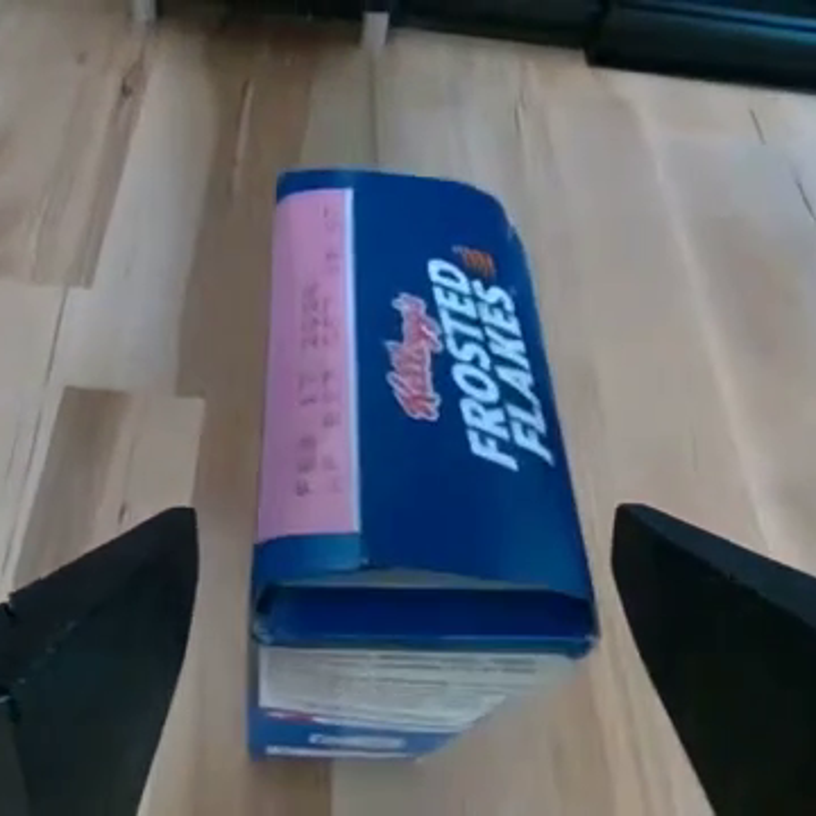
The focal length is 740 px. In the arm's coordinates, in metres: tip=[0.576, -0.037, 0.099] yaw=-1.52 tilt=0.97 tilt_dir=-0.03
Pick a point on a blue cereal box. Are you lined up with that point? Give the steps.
Blue cereal box: pixel (425, 615)
Going straight down, the gripper lands at: (418, 534)
Offset right in the image ≈ -0.004 m
Offset up in the image ≈ -0.020 m
Image right, in the arm's axes = (cos(yaw), sin(yaw)) = (cos(-1.52), sin(-1.52)) = (0.051, -0.999)
Image up, in the arm's axes = (-sin(yaw), cos(yaw)) = (0.999, 0.051)
Move = offset right * image right + offset up * image up = -0.004 * (0.051, -0.999) + (-0.020) * (0.999, 0.051) = (-0.020, 0.003) m
Goal = tip + move = (0.576, -0.037) + (-0.020, 0.003) = (0.556, -0.034) m
Length of the move = sqrt((-0.020)^2 + 0.003^2) = 0.02022 m
Lined up (within 0.02 m)? 0.02022 >= 0.02, so no
